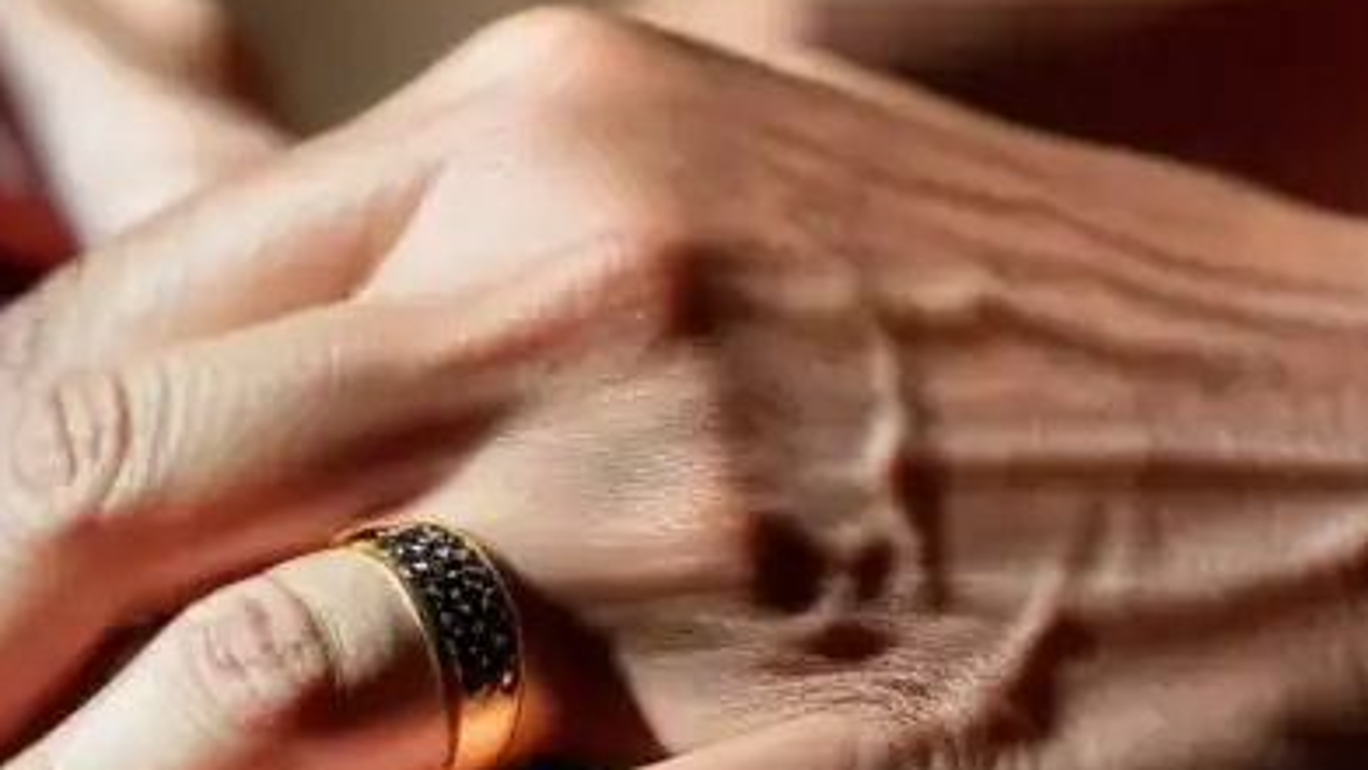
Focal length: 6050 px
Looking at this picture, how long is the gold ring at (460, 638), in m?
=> 0.020 m
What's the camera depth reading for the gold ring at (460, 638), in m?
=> 0.467 m
